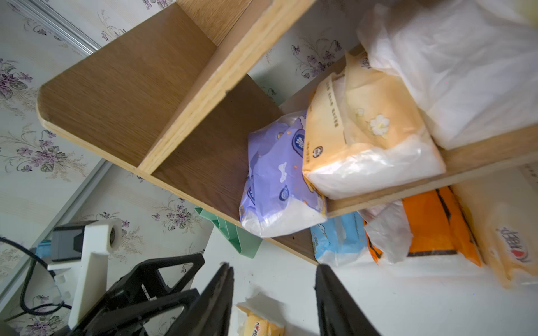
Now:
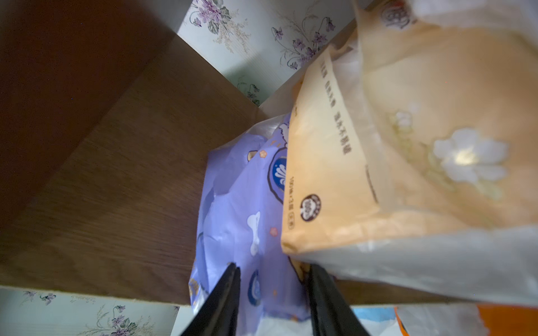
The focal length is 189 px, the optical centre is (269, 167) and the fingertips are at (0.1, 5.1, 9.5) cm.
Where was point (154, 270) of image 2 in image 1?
[221, 196]
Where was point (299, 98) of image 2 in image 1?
[313, 101]
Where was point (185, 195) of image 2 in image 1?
[234, 158]
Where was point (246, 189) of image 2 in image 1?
[278, 151]
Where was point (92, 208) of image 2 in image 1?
[192, 154]
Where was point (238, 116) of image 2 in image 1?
[265, 112]
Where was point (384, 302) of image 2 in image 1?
[354, 204]
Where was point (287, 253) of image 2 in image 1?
[305, 174]
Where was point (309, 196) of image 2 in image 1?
[317, 147]
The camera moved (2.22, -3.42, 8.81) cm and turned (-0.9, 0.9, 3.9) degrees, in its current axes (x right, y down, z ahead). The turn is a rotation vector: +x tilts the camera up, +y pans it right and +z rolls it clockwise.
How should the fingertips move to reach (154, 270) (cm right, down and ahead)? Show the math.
Same point in image 1: (221, 196)
Lens distortion: small
Without the rotation = (221, 196) rotated by (0.9, -0.9, -3.9) degrees = (220, 196)
Shift in y = 196 − 270 = -74 px
Pixels from centre = 196 − 167 = 29 px
Depth = (focal length × move down − pixels from centre × move ahead) / shift = (189 × (-3.42) − 29 × 8.81) / (-74) = (-646.38 − 255.49) / (-74) = -901.87 / (-74) = 12.2 cm
Right of the camera ≈ -7.5 cm
Down from the camera ≈ 6.2 cm
Offset = (right, down, depth) − fingertips = (-7.5, 6.2, 12.2) − (0.1, 5.1, 9.5) = (-7.6, 1.1, 2.7) cm
Is that point where the fingertips would close? no
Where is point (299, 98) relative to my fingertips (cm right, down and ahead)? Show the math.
Same point in image 1: (313, 101)
Lens distortion: small
Without the rotation = (313, 101) rotated by (0.9, -0.9, -3.9) degrees = (305, 95)
Shift in x = 305 − 299 = 6 px, too small to triangulate
Depth by eye ≈ 12.1 cm
Right of the camera ≈ 1.9 cm
Down from the camera ≈ -4.1 cm
Offset = (right, down, depth) − fingertips = (1.9, -4.1, 12.1) − (0.1, 5.1, 9.5) = (1.8, -9.2, 2.6) cm
Is that point where the fingertips would close? no
